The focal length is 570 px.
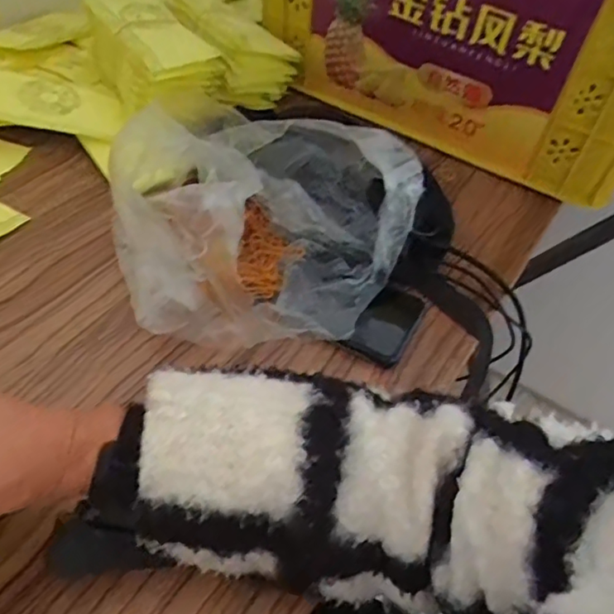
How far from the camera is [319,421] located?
0.314m

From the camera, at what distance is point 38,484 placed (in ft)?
0.906

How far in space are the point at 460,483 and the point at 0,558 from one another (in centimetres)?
26.8

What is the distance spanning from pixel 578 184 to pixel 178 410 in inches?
19.64

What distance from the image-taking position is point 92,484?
28.8 centimetres

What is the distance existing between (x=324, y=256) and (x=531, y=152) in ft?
0.923

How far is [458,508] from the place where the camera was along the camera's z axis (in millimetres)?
288

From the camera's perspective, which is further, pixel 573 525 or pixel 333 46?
pixel 333 46

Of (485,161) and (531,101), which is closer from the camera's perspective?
(531,101)

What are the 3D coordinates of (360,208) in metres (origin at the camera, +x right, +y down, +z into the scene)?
(0.041, -0.077, 0.444)

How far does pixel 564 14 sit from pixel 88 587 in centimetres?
57.0

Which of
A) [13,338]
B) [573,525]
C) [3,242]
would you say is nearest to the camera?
[573,525]

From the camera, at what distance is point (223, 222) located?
1.256 feet

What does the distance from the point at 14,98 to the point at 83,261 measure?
211 millimetres

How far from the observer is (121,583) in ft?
1.069

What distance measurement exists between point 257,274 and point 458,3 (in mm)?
322

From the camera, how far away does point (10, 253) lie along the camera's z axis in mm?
503

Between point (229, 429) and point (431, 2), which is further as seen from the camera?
point (431, 2)

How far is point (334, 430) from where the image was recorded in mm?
313

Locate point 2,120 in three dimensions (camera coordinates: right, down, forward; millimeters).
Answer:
(-304, -186, 572)

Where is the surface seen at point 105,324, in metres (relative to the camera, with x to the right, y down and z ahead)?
(-0.161, 0.014, 0.456)

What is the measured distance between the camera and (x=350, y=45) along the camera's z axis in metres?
0.635

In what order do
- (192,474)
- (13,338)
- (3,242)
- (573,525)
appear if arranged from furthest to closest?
(3,242) → (13,338) → (192,474) → (573,525)
